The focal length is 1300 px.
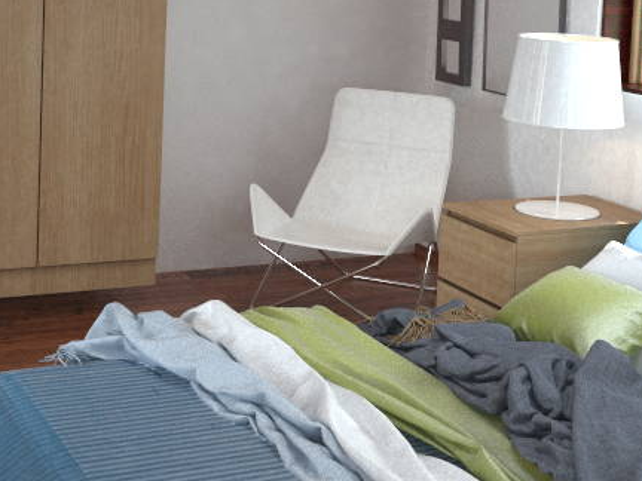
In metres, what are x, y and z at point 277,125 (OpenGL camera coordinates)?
(-0.18, 0.48, -5.44)

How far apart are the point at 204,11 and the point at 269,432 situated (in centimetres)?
267

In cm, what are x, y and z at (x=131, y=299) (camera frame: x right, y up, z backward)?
(-72, -22, -498)

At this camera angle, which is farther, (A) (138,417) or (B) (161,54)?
(B) (161,54)

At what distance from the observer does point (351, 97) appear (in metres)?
5.13

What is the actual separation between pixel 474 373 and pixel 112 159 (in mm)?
1885

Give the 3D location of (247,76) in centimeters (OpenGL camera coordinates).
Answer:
(-30, 68, -533)

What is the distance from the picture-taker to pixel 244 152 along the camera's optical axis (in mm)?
5404

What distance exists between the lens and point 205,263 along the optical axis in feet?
17.9

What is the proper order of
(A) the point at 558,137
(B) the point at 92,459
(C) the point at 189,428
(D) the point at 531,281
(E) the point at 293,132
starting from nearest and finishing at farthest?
(B) the point at 92,459
(C) the point at 189,428
(D) the point at 531,281
(A) the point at 558,137
(E) the point at 293,132

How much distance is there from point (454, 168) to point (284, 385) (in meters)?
2.54

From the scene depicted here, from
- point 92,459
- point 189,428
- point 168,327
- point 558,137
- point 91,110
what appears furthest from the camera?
point 558,137

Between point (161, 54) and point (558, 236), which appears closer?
point (558, 236)

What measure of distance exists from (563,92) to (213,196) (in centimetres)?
178

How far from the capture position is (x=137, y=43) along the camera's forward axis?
4465 millimetres

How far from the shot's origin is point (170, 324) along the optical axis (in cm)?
347

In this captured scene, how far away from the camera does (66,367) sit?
3331 millimetres

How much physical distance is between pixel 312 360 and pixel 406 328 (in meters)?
0.37

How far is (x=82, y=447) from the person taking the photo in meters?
2.85

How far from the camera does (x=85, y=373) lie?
329cm

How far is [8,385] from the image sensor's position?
3204mm

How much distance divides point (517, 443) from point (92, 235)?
7.31 feet

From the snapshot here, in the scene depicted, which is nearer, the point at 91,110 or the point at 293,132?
the point at 91,110
